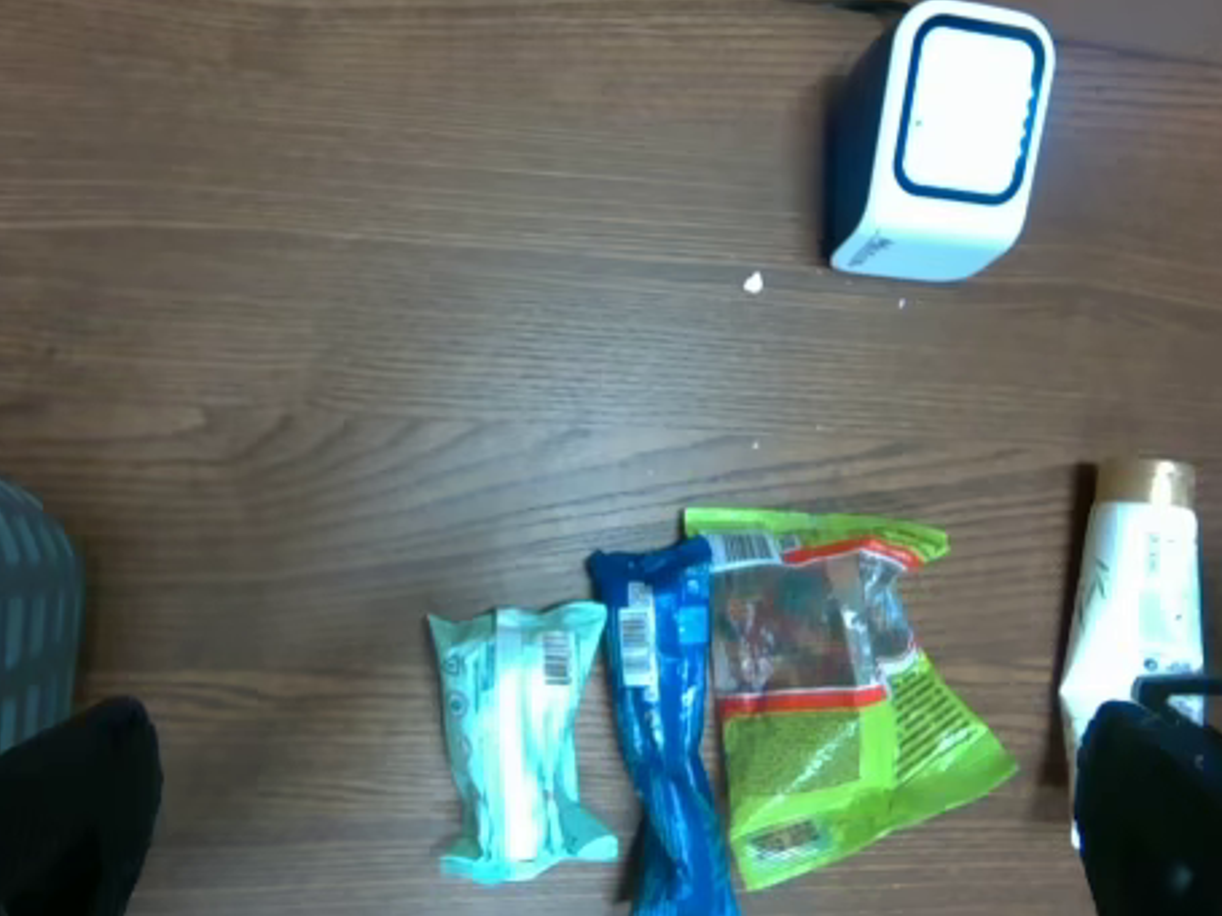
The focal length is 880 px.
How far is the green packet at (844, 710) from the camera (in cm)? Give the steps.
Real size ≈ 16.4 cm
Opposite edges: (783, 511), (883, 837)
Apparent size = √((883 - 783)² + (837 - 511)²) = 341 px
Distance = focal length × real size / apparent size = 880 × 16.4 / 341 = 42.3 cm
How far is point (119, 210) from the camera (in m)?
0.42
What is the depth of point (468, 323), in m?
0.45
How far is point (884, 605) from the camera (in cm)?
44.8
